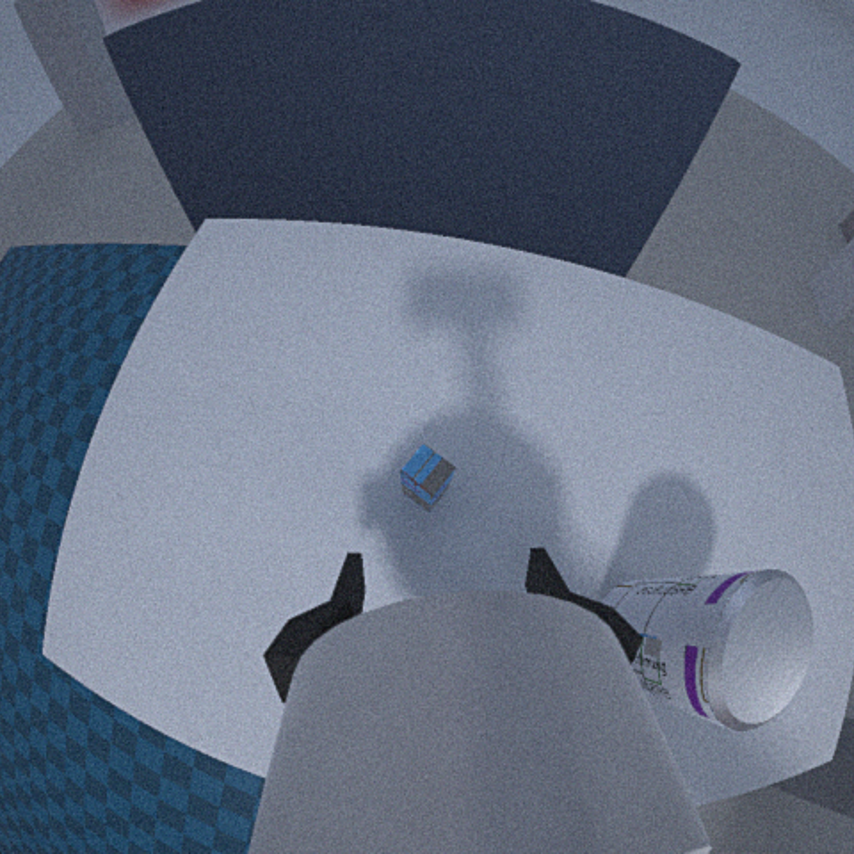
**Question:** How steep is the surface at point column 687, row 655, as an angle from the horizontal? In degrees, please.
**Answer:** 90°.

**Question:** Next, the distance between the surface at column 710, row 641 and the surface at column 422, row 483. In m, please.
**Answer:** 0.142 m.

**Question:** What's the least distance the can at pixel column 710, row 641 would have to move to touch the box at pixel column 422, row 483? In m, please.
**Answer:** 0.117 m.

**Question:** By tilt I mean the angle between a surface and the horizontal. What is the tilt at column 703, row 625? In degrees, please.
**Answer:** 90°.

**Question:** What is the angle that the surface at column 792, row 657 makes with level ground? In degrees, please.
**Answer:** 0°.

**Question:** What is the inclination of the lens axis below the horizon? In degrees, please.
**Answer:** 70°.

